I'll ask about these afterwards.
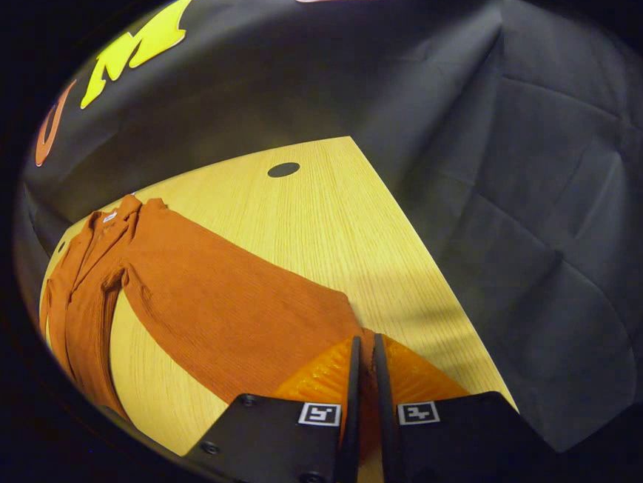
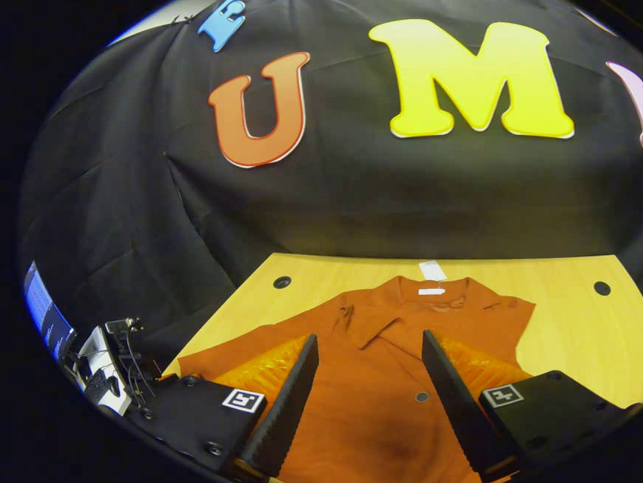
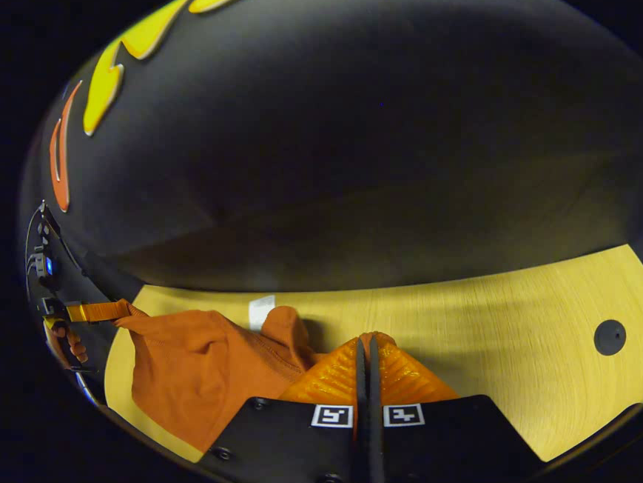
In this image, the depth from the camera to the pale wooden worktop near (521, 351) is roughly 5.9 inches.
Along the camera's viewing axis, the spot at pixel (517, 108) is 2.9 inches out.
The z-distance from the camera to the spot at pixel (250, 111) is 4.3 inches.
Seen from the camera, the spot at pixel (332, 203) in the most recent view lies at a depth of 6.4 inches.
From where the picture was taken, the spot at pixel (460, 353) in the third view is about 7.4 inches away.
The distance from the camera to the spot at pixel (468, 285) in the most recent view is 9.6 inches.
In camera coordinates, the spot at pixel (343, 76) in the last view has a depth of 3.3 inches.
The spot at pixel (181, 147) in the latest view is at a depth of 5.2 inches.
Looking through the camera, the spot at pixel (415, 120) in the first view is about 16.8 inches away.
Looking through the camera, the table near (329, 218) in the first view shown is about 10.3 inches away.
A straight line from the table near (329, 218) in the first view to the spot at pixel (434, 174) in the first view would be 16.1 inches long.
